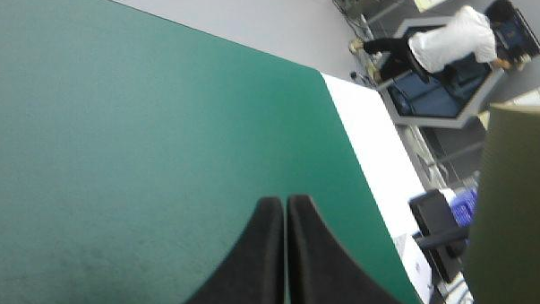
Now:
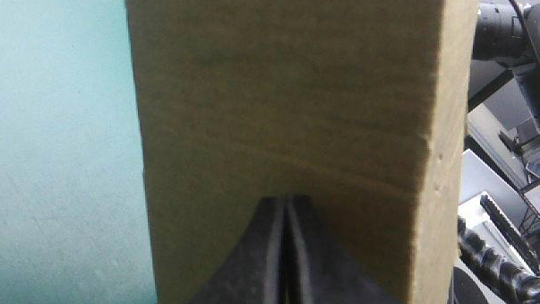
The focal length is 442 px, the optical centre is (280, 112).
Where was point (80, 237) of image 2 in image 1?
hidden
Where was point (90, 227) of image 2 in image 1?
hidden
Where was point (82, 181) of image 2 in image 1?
hidden
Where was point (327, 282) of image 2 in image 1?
on the gripper
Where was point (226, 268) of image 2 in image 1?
on the gripper
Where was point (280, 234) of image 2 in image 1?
on the gripper
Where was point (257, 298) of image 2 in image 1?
on the gripper
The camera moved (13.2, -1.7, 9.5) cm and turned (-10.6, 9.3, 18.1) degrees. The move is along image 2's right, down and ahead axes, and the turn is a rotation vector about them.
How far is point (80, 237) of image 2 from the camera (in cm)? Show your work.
Match in image 1: hidden, so can't triangulate
Estimated depth ≈ 46.3 cm
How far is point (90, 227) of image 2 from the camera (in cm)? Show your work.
Match in image 1: hidden, so can't triangulate
Estimated depth ≈ 47.7 cm
